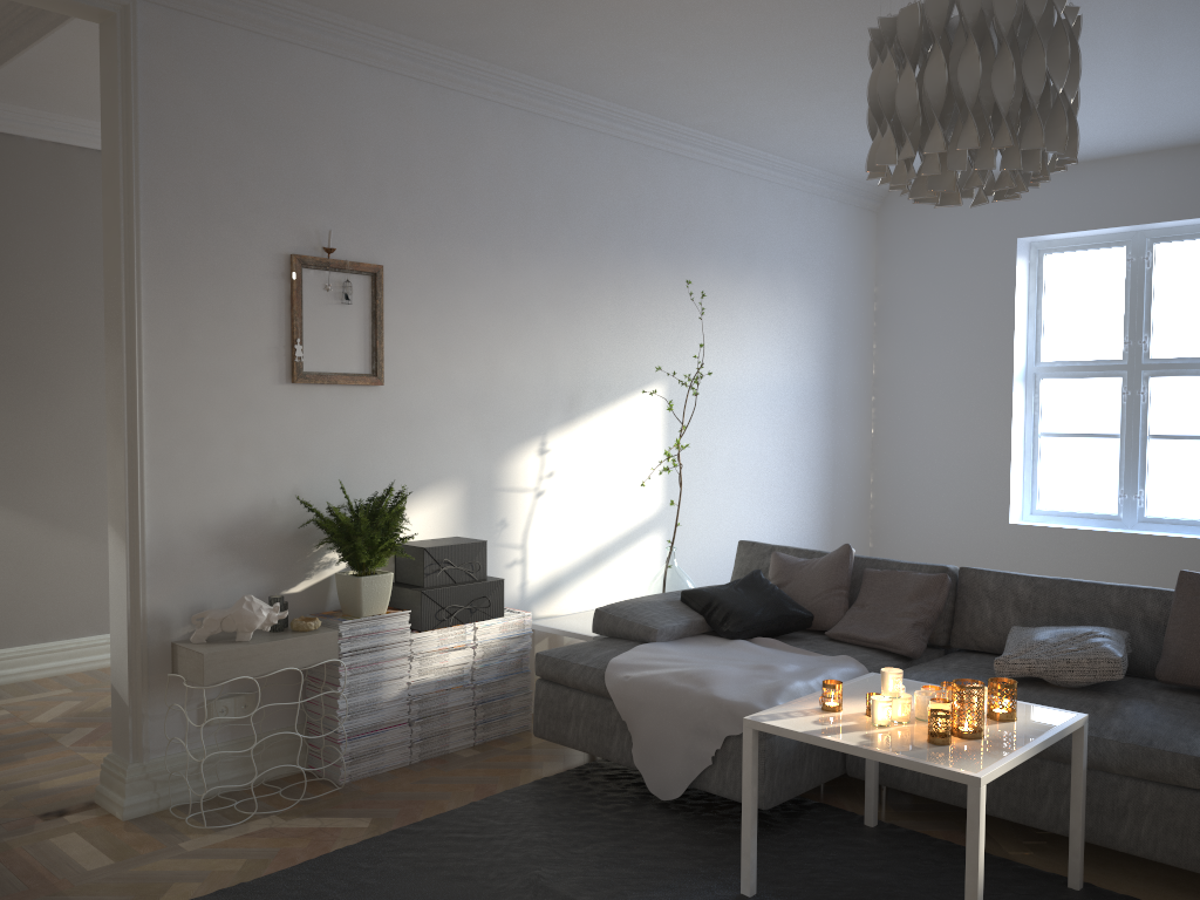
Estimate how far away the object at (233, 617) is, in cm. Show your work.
Opposite edges: (190, 638), (280, 606)
Actual size ≈ 32.0 cm
Size in pixels = √((280 - 190)² + (638 - 606)²) = 96 px
Focal length ≈ 1040 px
Depth = focal length × actual size / size in pixels = 1040 × 32.0 / 96 = 346.7 cm
